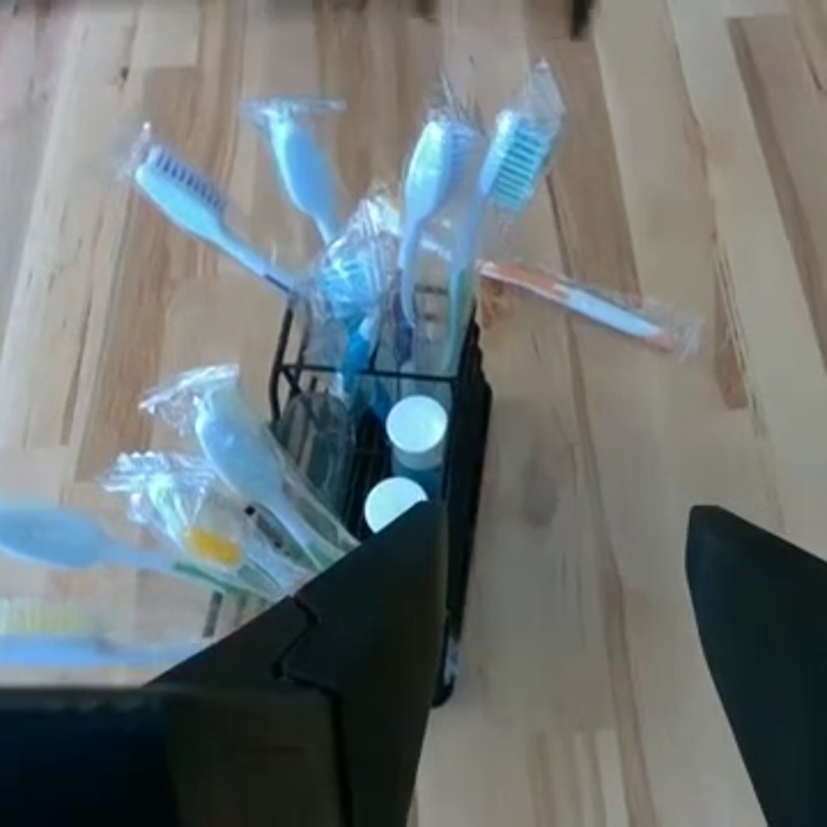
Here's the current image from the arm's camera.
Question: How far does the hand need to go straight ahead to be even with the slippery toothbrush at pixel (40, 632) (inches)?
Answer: About 2.6 in

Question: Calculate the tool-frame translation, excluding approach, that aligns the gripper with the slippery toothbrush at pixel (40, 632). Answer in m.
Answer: 0.132 m to the left and 0.064 m down

